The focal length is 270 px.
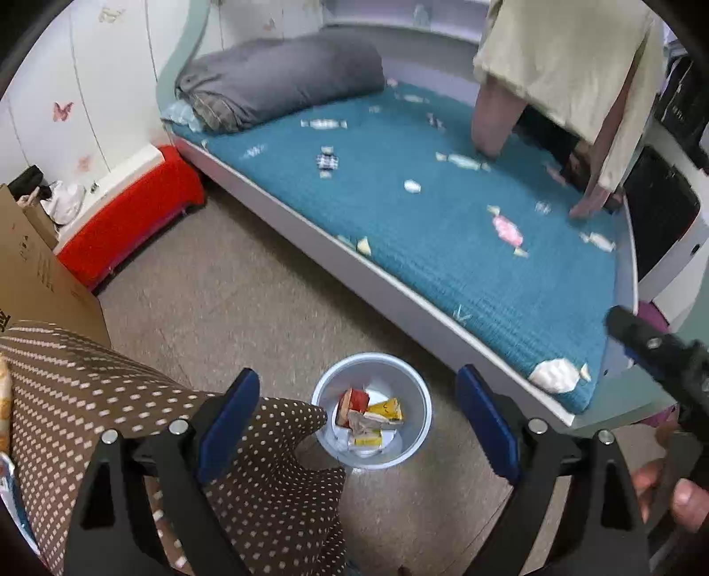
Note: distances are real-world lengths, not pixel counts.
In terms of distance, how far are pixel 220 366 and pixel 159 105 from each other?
1343 millimetres

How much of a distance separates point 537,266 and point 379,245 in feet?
1.17

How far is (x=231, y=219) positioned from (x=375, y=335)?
2.858 ft

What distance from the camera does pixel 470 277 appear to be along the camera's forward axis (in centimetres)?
48.0

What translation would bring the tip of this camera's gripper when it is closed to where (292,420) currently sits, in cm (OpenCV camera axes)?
(-6.3, 8.9, 11.4)

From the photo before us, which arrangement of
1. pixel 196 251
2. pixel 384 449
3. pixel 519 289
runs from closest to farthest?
pixel 519 289
pixel 384 449
pixel 196 251

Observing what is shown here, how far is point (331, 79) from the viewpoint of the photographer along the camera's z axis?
34.28 inches

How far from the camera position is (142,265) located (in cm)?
101.8

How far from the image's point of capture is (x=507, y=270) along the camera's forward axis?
49.0 centimetres

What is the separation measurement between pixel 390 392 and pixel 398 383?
0.08m

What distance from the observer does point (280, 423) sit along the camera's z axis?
224 millimetres

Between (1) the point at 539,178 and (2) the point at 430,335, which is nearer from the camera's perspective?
(2) the point at 430,335

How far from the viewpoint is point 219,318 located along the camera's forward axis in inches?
35.44

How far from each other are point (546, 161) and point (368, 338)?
3.294ft

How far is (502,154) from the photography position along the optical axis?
78.7 centimetres

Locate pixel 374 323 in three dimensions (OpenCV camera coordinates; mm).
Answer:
(62, 94, 908)

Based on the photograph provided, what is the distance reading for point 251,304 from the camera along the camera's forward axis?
3.068 ft

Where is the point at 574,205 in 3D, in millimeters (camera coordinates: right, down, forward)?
(734, -303, 657)

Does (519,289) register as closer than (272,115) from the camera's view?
Yes

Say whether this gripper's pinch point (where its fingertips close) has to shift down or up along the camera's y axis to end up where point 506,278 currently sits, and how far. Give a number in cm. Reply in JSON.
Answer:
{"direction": "up", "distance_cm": 6.8}

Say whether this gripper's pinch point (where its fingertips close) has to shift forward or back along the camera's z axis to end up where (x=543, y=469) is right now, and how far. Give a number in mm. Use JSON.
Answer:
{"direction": "back", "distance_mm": 80}

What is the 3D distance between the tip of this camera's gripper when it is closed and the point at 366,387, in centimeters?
64.1

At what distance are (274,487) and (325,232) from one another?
48.8 centimetres

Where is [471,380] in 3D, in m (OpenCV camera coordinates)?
(0.047, 0.035, 0.100)

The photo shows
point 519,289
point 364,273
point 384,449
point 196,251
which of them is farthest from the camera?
point 196,251

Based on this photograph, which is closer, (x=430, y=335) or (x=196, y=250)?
(x=430, y=335)

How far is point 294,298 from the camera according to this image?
953 millimetres
